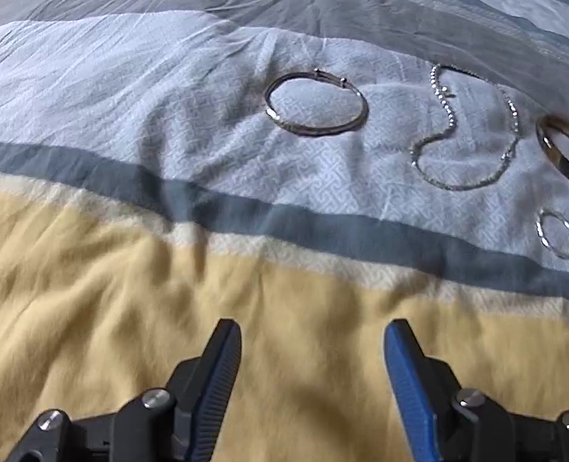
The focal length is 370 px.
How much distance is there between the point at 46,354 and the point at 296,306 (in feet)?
0.393

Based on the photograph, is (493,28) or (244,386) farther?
(493,28)

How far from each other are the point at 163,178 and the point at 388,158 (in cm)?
13.2

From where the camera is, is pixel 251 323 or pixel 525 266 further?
pixel 525 266

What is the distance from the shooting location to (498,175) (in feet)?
0.713

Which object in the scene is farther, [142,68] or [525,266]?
[142,68]

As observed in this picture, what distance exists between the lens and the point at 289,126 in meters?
0.225

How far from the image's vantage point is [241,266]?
0.172 meters

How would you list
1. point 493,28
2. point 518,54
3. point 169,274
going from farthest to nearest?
point 493,28 → point 518,54 → point 169,274

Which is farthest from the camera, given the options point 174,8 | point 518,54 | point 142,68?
point 518,54

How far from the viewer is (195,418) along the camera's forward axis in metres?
0.074

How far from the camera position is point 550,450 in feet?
0.183

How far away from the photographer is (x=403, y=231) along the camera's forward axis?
189 millimetres

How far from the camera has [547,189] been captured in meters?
0.219

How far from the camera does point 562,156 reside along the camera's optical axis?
24.0cm

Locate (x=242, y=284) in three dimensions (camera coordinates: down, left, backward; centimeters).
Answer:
(2.4, 1.9, -16.7)

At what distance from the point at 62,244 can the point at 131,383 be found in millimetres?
80

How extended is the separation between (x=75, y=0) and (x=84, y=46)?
15.0cm

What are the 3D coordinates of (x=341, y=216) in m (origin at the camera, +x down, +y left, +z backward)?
(-0.007, -0.030, -0.192)

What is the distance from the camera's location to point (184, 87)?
23.2 centimetres

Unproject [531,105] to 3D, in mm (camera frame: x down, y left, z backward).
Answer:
(-117, -225, -272)

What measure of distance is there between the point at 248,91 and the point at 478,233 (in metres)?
0.173

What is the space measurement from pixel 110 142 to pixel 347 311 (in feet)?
0.540
